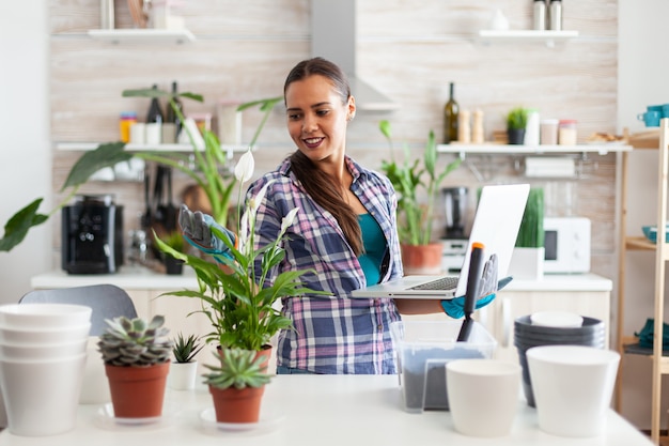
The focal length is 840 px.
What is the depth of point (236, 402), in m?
1.419
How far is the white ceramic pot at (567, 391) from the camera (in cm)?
139.6
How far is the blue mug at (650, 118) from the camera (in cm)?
370.5
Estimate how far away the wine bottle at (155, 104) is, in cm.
413.7
